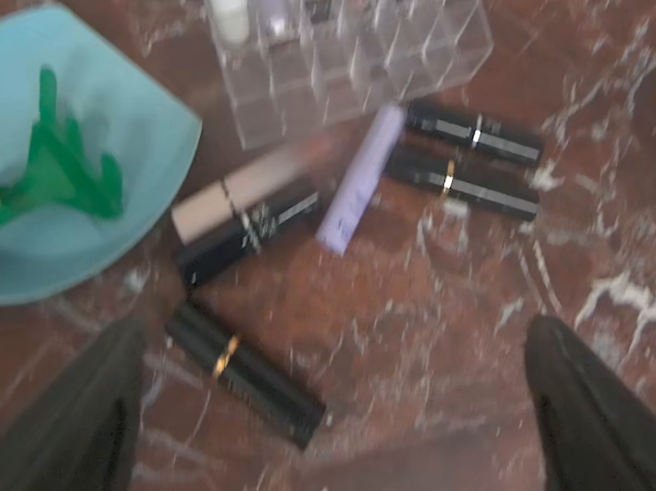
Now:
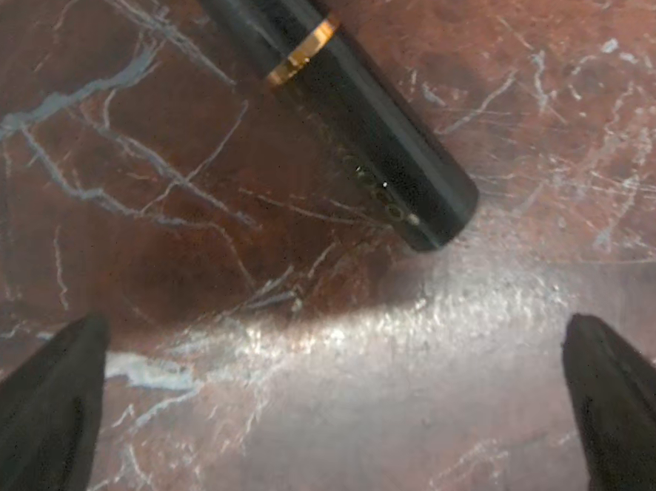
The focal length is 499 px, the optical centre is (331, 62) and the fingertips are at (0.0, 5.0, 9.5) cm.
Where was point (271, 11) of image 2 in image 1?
[210, 342]
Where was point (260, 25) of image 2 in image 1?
[207, 350]
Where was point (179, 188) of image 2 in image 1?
[180, 456]
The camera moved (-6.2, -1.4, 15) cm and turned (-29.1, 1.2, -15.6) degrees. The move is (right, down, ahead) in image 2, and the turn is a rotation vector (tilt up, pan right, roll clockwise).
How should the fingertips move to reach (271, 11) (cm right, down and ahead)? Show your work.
In image 1: (210, 342)
Lens distortion: small
Without the rotation = (210, 342) rotated by (29.1, -1.2, 15.6) degrees = (183, 29)
Parallax in x = 183 − 271 = -88 px
Pixels from centre = 183 − 331 = -148 px
Depth = (focal length × move right − pixels from centre × move ahead) / parallax = (499 × (-6.2) − (-148) × 15) / (-88) = (-3093.8 − (-2220)) / (-88) = -873.8 / (-88) = 9.9 cm
Right of the camera = (x − centre x) × depth / focal length = (271 − 331) × 9.9 / 499 = -1.2 cm
Down from the camera = (y − centre y) × depth / focal length = (11 − 62) × 9.9 / 499 = -1.0 cm
From the fingertips = (right, down, depth) − fingertips = (-1.2, -1.0, 9.9) − (0.0, 5.0, 9.5) = (-1.2, -6.0, 0.4) cm
Between the fingers? no
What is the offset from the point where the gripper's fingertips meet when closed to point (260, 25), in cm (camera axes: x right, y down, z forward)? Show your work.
In image 1: (207, 350)
Lens distortion: small
Without the rotation = (207, 350) rotated by (29.1, -1.2, 15.6) degrees = (179, 35)
Parallax in x = 179 − 260 = -81 px
Pixels from centre = 179 − 331 = -152 px
Depth = (focal length × move right − pixels from centre × move ahead) / parallax = (499 × (-6.2) − (-152) × 15) / (-81) = (-3093.8 − (-2280)) / (-81) = -813.8 / (-81) = 10.0 cm
Right of the camera = (x − centre x) × depth / focal length = (260 − 331) × 10.0 / 499 = -1.4 cm
Down from the camera = (y − centre y) × depth / focal length = (25 − 62) × 10.0 / 499 = -0.7 cm
From the fingertips = (right, down, depth) − fingertips = (-1.4, -0.7, 10.0) − (0.0, 5.0, 9.5) = (-1.4, -5.7, 0.5) cm
Between the fingers? no
